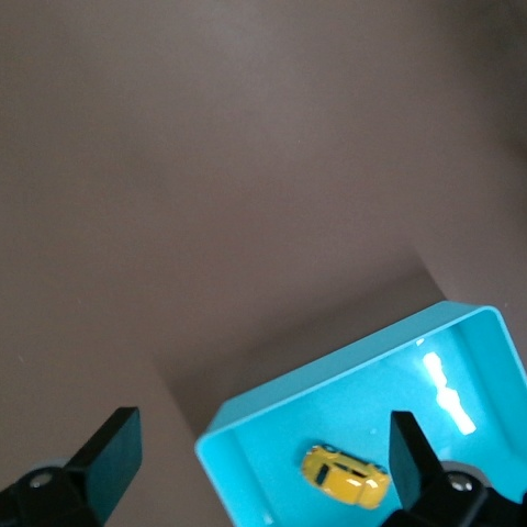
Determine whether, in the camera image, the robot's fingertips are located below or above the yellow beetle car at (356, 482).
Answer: above
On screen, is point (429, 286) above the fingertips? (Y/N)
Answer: Y
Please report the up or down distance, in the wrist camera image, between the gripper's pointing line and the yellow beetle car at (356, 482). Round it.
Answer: down: 0.22 m
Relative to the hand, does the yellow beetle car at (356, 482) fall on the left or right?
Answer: right
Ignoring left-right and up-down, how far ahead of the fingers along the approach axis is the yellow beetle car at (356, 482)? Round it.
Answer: 0.29 m
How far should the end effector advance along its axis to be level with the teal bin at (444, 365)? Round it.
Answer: 0.33 m
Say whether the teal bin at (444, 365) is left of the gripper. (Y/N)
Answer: N
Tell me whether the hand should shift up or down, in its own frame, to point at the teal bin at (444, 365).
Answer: down
